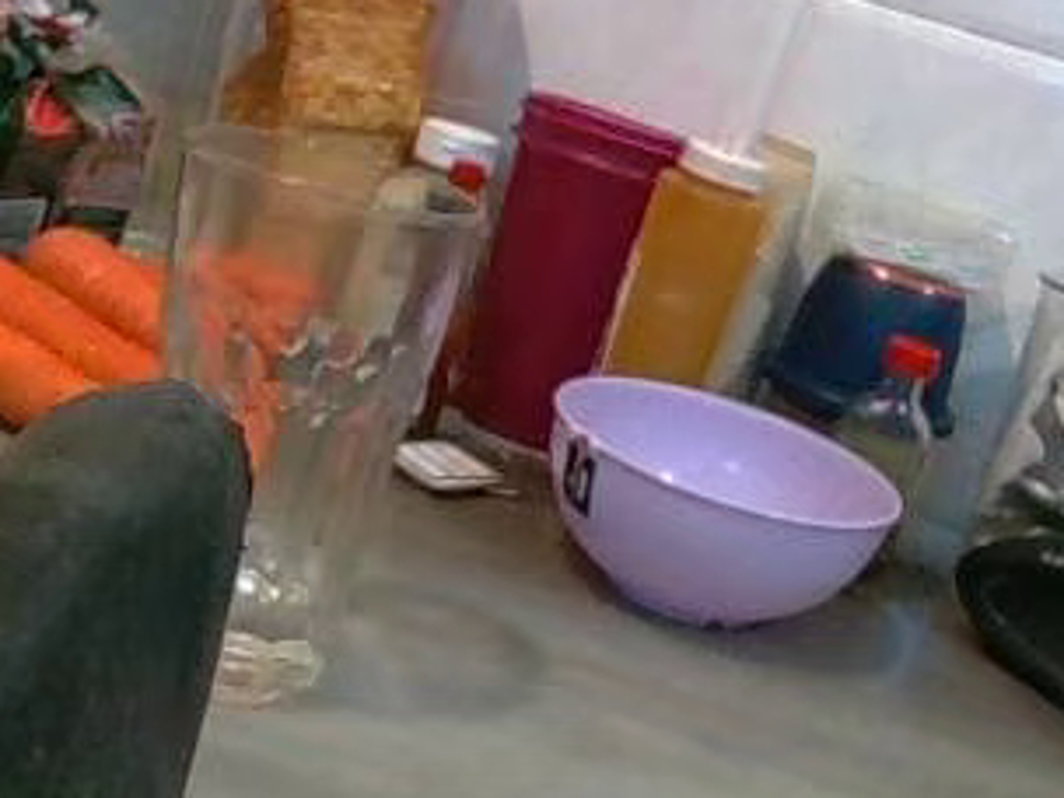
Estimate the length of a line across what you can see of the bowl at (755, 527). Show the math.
True size ~ 12.1 cm
Edge pixels: (551, 459), (866, 564)
Size in the image = sqrt((866 - 551)**2 + (564 - 459)**2) = 332 px
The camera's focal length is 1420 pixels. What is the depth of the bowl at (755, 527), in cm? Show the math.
Depth = focal length * true size / size in the image = 1420 * 12.1 / 332 = 51.8 cm
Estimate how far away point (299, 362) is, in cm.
36.3
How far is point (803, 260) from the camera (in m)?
0.656
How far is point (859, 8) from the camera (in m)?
0.696
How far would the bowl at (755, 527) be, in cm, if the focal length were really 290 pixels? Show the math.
Depth = focal length * true size / size in the image = 290 * 12.1 / 332 = 10.6 cm
